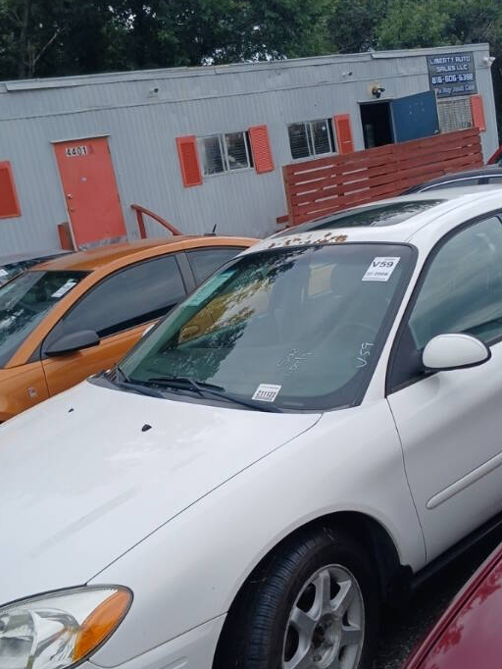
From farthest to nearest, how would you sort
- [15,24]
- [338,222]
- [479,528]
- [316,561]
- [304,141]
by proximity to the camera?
[15,24] → [304,141] → [338,222] → [479,528] → [316,561]

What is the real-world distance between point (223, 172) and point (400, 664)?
14414 millimetres

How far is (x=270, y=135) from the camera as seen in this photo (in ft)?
57.1

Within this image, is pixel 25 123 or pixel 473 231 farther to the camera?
pixel 25 123

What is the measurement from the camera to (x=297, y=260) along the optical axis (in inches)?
144

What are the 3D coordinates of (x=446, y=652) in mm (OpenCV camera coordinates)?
(416, 678, 1779)

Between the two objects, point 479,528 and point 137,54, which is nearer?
point 479,528

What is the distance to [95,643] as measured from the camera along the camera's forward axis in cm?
217

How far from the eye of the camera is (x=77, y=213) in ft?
47.6

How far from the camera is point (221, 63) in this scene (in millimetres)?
25960

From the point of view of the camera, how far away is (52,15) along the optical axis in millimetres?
25266

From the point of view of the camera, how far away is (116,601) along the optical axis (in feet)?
7.25

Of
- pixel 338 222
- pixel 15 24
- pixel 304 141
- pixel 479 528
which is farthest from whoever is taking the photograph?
pixel 15 24

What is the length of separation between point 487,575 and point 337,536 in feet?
2.46

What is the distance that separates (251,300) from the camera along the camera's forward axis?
11.9 ft

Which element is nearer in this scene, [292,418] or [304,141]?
[292,418]

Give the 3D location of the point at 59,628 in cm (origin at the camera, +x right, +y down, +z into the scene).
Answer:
(-52, 79, 221)

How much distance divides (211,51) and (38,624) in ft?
83.6

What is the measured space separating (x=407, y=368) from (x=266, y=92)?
15.2 meters

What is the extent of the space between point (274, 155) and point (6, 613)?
15954mm

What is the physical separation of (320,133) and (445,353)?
16359mm

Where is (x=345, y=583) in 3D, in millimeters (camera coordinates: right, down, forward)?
(306, 805, 2696)

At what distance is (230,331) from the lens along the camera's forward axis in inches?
139
